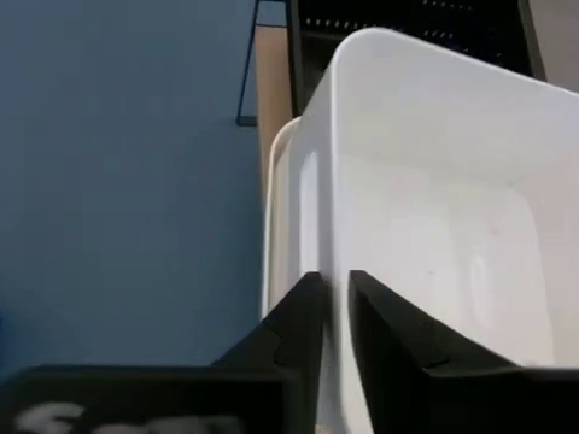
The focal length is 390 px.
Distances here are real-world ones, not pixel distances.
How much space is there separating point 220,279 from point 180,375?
14.11 inches

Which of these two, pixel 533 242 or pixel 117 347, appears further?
pixel 117 347

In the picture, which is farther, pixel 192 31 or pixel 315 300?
pixel 192 31

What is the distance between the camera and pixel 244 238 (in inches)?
15.74

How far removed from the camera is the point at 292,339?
0.066 m

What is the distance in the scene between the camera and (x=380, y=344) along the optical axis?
0.076m

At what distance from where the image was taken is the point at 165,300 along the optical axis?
37.1cm

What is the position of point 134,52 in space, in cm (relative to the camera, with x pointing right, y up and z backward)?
(-16.8, 17.9, -42.5)

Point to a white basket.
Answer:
(275, 229)

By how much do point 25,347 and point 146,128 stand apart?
23.1 centimetres

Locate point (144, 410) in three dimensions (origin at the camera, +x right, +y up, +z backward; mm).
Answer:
(-13, -18, -36)

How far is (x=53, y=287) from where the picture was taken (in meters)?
0.354

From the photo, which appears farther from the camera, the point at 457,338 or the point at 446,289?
the point at 446,289

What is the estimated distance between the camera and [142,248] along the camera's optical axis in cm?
37.8

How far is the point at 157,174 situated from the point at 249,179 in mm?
93

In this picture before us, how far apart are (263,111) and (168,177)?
0.555 feet

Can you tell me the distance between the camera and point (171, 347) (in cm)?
36.1

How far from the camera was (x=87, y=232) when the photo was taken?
372 millimetres
